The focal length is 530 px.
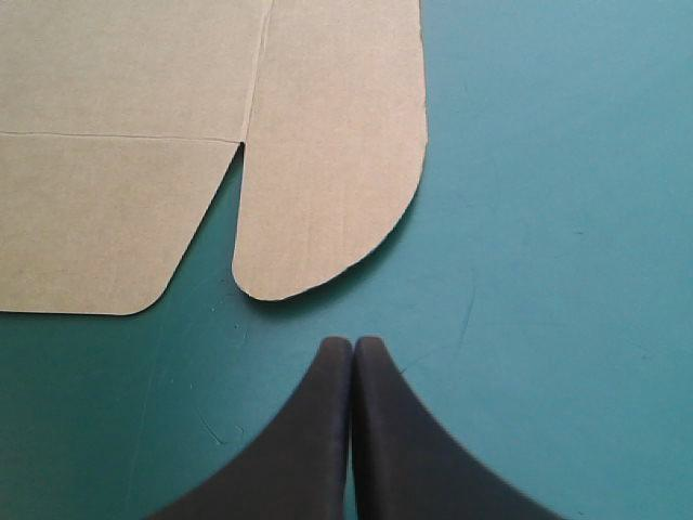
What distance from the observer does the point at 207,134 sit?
0.29m

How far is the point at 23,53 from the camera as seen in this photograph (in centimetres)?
32.2

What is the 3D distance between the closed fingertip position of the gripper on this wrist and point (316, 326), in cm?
12.2

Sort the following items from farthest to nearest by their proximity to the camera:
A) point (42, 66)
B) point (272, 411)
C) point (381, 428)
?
point (42, 66) → point (272, 411) → point (381, 428)

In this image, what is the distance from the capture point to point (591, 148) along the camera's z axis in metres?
0.28

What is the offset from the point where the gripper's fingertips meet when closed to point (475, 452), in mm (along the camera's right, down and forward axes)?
(51, 56, 96)

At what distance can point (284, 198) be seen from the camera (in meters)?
0.27

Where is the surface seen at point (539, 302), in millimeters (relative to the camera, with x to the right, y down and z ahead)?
(89, 31, 245)

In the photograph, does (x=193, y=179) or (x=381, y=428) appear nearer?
(x=381, y=428)

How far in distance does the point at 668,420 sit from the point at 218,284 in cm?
20.3

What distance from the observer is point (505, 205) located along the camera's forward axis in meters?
0.27

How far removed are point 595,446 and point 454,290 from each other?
84 millimetres

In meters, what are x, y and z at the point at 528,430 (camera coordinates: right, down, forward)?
(0.075, 0.080, 0.221)

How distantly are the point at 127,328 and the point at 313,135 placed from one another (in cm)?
13.4

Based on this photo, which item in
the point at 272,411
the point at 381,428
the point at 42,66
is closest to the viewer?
the point at 381,428

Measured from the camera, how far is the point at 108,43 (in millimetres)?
324

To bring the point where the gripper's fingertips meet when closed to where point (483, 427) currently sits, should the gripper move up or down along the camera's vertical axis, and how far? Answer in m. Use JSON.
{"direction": "down", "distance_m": 0.047}

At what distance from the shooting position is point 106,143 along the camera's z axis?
0.29 metres

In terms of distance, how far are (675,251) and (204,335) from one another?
22.3 cm

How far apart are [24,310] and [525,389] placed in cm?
22.9

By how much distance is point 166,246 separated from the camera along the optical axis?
0.26 meters

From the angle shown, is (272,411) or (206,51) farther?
(206,51)

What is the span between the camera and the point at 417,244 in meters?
0.26

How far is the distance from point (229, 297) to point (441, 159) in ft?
0.42

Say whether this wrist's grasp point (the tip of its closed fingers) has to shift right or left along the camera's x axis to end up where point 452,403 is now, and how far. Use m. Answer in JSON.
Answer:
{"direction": "right", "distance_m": 0.044}

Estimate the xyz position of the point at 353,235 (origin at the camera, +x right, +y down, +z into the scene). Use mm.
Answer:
(4, 0, 262)

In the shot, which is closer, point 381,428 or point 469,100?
point 381,428
